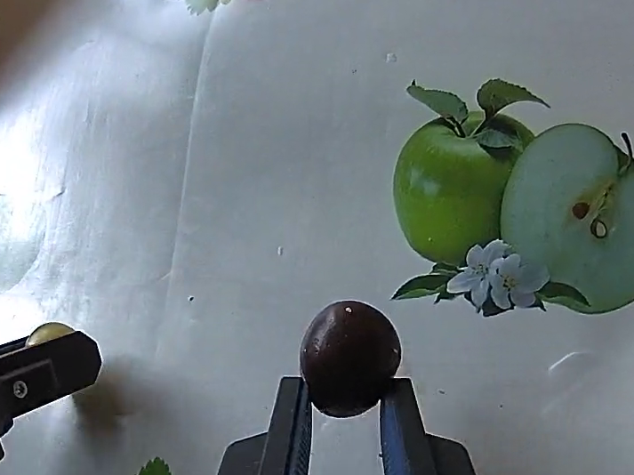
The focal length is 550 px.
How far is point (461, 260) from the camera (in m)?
0.159
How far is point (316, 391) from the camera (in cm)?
12.2
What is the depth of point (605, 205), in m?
0.150
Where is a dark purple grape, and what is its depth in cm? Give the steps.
Position in the image: (350, 358)
Opposite edges: (350, 300), (350, 416)
Span in the image = 416 − 300 = 116 px
Real span ≈ 2.7 cm
Depth = focal length × real span ÷ span in the image = 550 × 2.7 ÷ 116 = 12.8 cm
